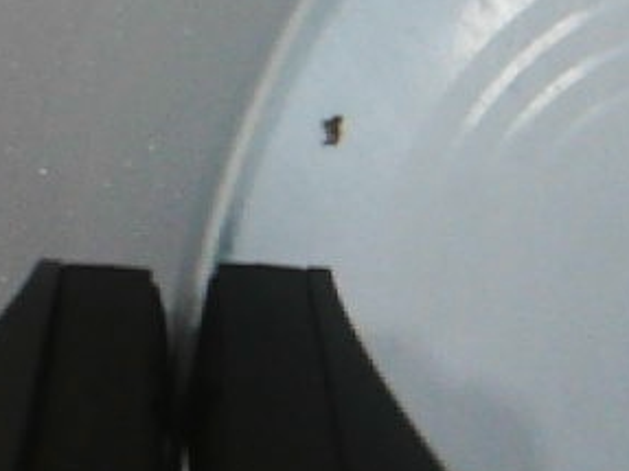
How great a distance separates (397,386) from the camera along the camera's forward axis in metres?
0.162

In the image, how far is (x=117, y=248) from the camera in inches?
6.13

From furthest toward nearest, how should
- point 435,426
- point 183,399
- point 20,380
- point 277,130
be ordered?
point 435,426 > point 277,130 > point 183,399 > point 20,380

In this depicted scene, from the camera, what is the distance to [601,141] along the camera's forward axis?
0.562 ft

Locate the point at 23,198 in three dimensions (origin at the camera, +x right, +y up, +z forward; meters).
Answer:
(-0.041, 0.005, 0.149)

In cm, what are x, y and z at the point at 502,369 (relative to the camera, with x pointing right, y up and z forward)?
(2.8, -2.0, 17.2)

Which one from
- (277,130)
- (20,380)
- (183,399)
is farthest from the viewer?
(277,130)

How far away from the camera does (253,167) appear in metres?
0.142

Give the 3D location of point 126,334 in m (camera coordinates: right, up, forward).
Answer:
(-0.018, -0.009, 0.102)

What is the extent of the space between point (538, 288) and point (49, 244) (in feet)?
0.243

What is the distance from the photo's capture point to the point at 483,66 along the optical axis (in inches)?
6.28

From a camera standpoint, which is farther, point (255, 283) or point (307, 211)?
point (307, 211)

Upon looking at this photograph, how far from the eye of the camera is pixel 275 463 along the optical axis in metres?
0.086

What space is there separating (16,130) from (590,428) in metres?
0.102

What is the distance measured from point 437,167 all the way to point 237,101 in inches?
1.20

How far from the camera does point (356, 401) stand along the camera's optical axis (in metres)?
0.095

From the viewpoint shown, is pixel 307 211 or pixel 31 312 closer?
pixel 31 312

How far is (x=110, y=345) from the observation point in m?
0.100

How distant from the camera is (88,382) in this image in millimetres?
94

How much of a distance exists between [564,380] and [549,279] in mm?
17

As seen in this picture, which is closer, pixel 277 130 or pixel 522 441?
pixel 277 130

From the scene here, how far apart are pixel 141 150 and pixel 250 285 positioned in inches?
1.87
